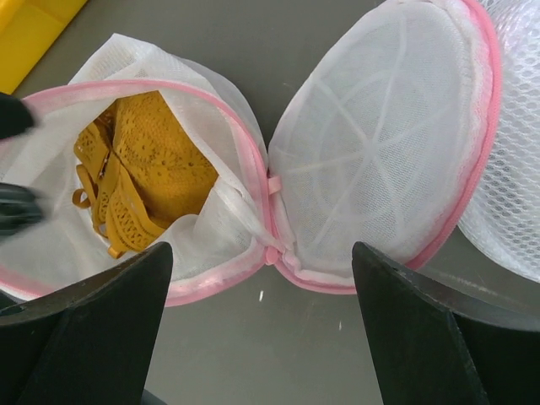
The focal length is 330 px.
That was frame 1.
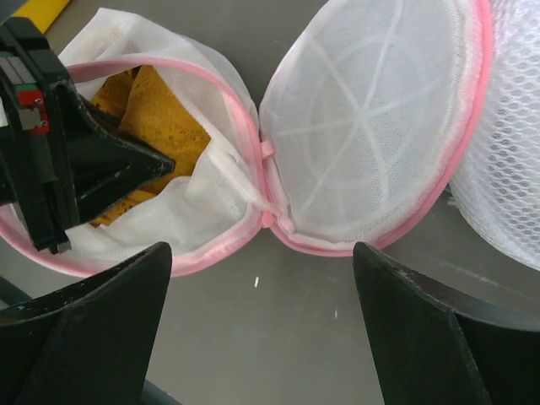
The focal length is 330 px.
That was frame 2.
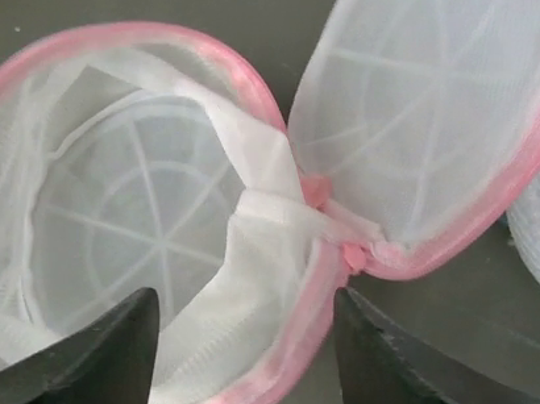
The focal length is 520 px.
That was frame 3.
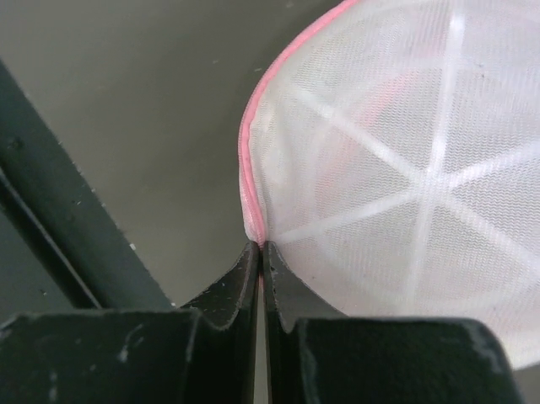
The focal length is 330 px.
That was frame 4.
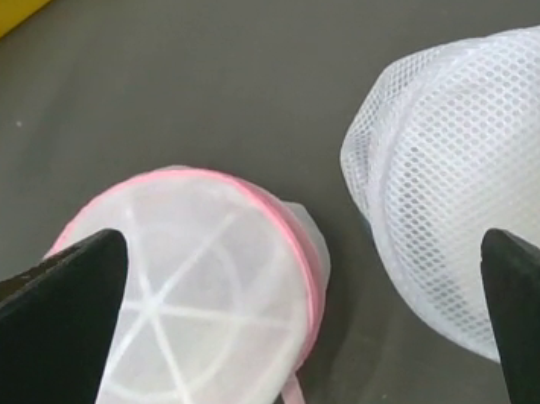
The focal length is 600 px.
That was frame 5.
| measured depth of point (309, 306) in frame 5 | 30.5 centimeters |
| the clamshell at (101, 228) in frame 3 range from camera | 28.1 centimeters |
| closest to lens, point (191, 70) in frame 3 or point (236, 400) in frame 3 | point (236, 400) in frame 3 |
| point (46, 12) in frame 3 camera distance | 33.7 centimeters |
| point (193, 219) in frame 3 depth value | 27.2 centimeters |
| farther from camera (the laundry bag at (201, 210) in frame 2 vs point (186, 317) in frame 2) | point (186, 317) in frame 2 |
